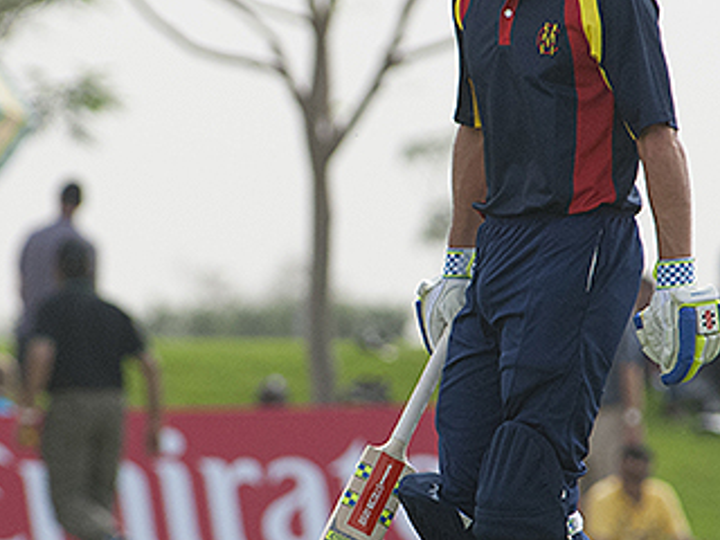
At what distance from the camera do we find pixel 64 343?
50.5ft

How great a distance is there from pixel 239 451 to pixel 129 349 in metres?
2.14

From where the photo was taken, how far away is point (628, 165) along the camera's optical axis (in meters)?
5.50

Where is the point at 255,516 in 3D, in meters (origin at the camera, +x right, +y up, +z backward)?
(-0.78, -1.83, -17.31)

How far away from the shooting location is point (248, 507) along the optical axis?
17325mm

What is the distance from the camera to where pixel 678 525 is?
55.5ft

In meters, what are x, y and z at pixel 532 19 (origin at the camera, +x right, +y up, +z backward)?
(0.40, 0.59, -5.50)

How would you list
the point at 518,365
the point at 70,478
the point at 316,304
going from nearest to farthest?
the point at 518,365 → the point at 70,478 → the point at 316,304

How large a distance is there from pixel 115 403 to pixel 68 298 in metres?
0.77

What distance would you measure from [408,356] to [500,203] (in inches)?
979

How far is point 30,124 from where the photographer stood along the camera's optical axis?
882 inches

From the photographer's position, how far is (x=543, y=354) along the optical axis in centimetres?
534

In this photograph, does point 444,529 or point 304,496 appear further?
point 304,496

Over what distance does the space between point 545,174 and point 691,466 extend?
19.5 meters

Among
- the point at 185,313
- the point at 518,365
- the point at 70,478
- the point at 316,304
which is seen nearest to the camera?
the point at 518,365

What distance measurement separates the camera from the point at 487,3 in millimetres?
5621

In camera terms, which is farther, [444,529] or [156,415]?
[156,415]

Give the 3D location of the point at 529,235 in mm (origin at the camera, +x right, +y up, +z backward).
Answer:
(396, 81, -5447)

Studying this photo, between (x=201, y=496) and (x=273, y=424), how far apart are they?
77 cm

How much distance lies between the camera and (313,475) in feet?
57.2

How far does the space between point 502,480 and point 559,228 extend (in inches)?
23.6

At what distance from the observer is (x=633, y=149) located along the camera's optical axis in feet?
18.1

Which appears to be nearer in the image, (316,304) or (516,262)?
(516,262)
